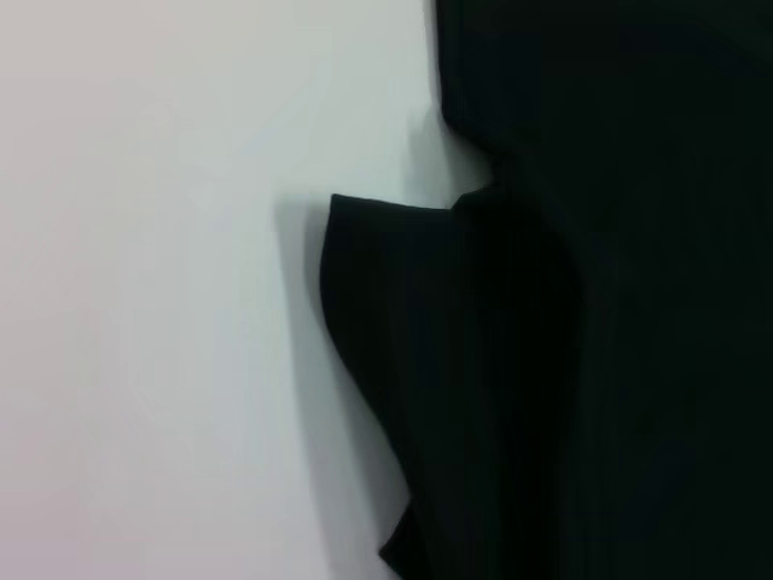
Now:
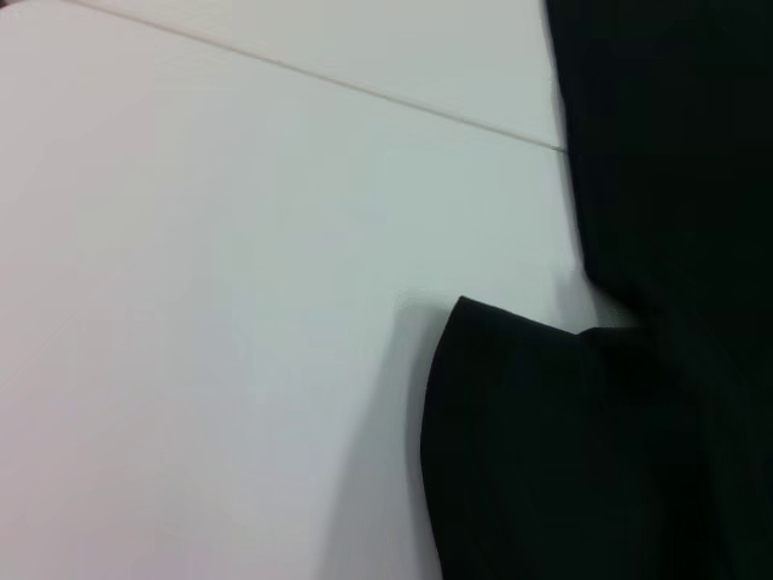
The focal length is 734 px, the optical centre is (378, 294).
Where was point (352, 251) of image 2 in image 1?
[157, 76]
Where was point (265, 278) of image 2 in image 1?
[39, 100]
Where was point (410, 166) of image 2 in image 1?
out of view
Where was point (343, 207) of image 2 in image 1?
[149, 23]
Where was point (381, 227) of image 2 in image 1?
[196, 50]
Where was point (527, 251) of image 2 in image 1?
[373, 89]
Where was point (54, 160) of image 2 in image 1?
out of view
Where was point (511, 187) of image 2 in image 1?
[360, 17]
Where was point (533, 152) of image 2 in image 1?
out of view
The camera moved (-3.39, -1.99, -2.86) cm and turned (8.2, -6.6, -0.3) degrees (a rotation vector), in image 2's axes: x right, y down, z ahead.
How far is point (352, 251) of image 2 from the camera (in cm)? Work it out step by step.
Same point in image 1: (157, 76)
Lens distortion: small
Without the rotation = (157, 76) rotated by (-8.2, 6.6, 0.3) degrees = (253, 190)
Disparity in x = 253 - 352 = -99 px
Pixels from centre = 253 - 378 = -125 px
Depth = (focal length × move right - pixels from centre × move ahead) / disparity = (734 × (-3.39) - (-125) × (-2.86)) / (-99) = (-2488.26 - 357.5) / (-99) = -2845.76 / (-99) = 28.7 cm
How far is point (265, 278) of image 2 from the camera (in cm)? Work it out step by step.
Same point in image 1: (39, 100)
Lens distortion: small
Without the rotation = (39, 100) rotated by (-8.2, 6.6, 0.3) degrees = (145, 214)
Disparity in x = 145 - 265 = -120 px
Pixels from centre = 145 - 378 = -233 px
Depth = (focal length × move right - pixels from centre × move ahead) / disparity = (734 × (-3.39) - (-233) × (-2.86)) / (-120) = (-2488.26 - 666.38) / (-120) = -3154.64 / (-120) = 26.3 cm
